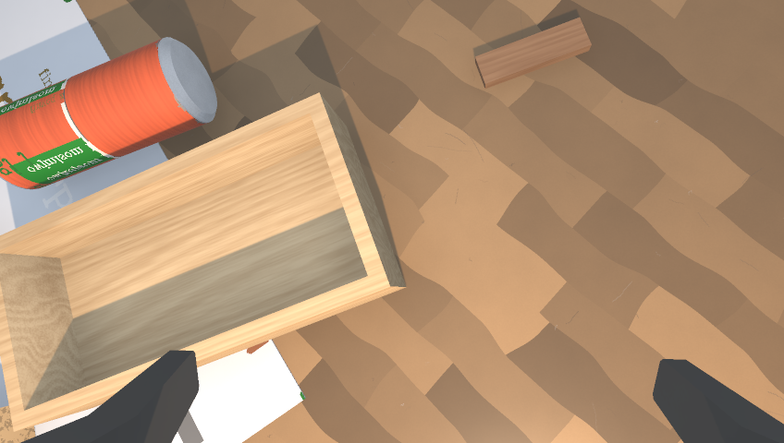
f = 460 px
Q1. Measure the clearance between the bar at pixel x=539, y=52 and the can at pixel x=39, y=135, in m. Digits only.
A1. 0.165

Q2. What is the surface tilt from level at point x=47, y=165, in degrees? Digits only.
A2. 68

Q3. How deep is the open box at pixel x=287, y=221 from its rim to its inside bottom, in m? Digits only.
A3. 0.042

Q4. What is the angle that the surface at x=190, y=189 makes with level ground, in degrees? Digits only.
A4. 90

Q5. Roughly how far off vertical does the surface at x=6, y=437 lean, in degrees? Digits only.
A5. 0

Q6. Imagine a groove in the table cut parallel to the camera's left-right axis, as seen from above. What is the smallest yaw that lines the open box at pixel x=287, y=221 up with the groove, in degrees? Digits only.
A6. 21

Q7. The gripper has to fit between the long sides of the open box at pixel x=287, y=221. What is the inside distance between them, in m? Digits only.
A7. 0.089

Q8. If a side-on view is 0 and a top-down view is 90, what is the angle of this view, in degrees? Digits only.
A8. 76

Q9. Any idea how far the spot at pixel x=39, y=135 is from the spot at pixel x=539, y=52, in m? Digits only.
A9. 0.293

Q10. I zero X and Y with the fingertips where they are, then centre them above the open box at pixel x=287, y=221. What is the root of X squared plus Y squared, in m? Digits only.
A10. 0.152

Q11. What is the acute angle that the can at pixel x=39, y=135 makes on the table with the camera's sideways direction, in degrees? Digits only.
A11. 17

